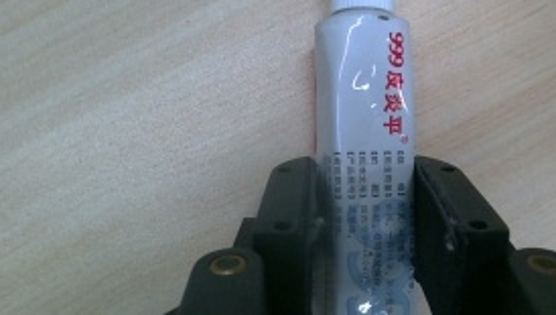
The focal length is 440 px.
<question>How much further from the lens than the point at column 376, row 271 is the point at column 449, row 11?</question>
<answer>27 millimetres</answer>
<question>More than 52 millimetres between the camera and the point at column 402, row 157?</question>
<answer>yes</answer>
<question>please estimate depth for the tube at column 362, row 88</question>
<answer>88 millimetres</answer>
